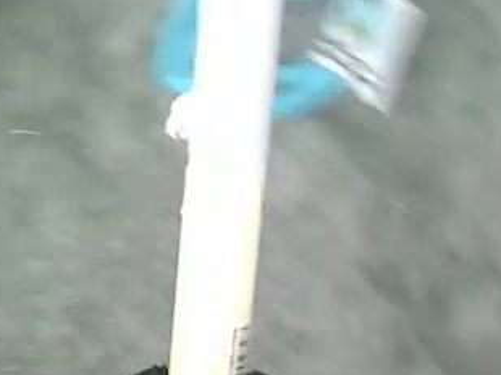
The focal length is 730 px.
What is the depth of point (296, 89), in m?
0.228
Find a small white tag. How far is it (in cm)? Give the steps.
Location: (372, 26)
Edge pixels: (323, 19), (409, 58)
Apparent size = sqrt((409 - 323)**2 + (58 - 19)**2) = 94 px
Actual size ~ 3.0 cm
Distance from the camera = focal length * actual size / apparent size = 730 * 3.0 / 94 = 23.3 cm
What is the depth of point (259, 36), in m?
0.111
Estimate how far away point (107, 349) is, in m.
0.244
